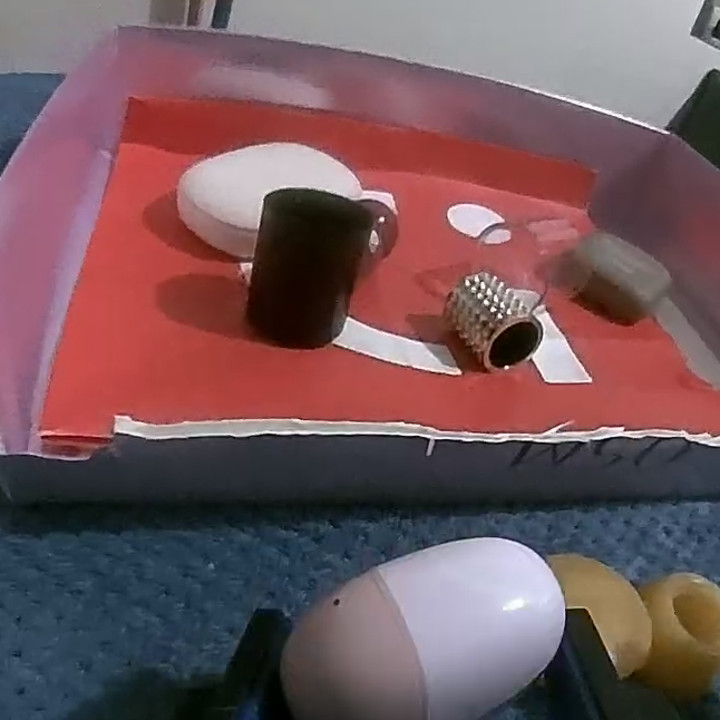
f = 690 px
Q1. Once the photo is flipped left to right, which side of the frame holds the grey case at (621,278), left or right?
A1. Left.

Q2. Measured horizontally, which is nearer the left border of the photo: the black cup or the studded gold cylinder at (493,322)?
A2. The black cup.

